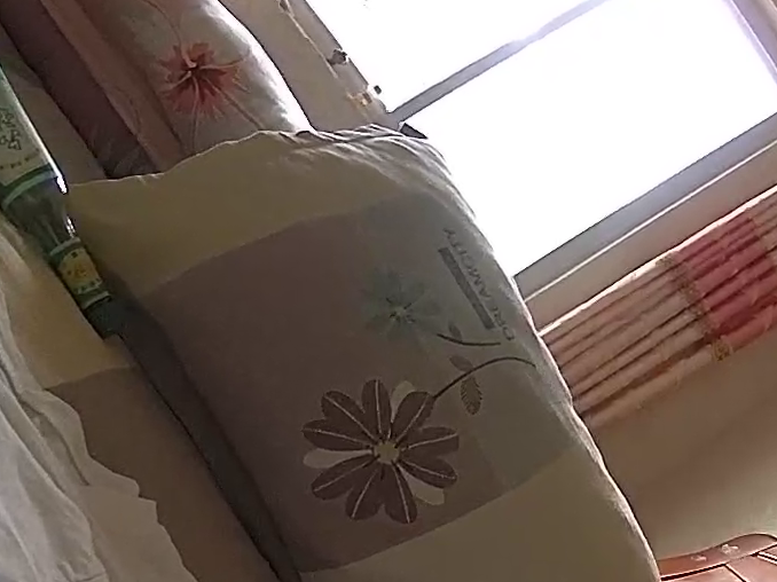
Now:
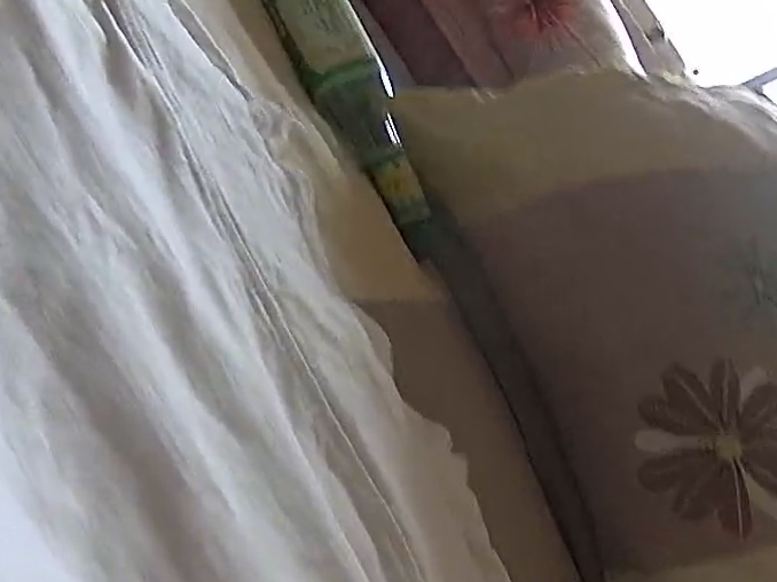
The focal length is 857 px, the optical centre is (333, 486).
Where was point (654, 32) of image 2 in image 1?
[336, 56]
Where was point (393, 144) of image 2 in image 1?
[71, 237]
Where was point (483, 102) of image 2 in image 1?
[147, 185]
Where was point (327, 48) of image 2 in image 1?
[10, 163]
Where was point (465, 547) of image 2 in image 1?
[161, 570]
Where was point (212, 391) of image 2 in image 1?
out of view
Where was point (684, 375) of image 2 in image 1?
[340, 398]
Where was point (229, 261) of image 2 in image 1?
out of view
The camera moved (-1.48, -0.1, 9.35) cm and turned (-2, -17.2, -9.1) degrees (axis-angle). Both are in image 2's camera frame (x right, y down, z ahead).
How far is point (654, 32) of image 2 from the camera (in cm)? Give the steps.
In image 1: (336, 56)
Lens distortion: too large to triangulate
Depth by eye ~ 215.9 cm
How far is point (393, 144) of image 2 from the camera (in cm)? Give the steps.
In image 1: (71, 237)
Lens distortion: too large to triangulate
Depth by eye ~ 48.3 cm
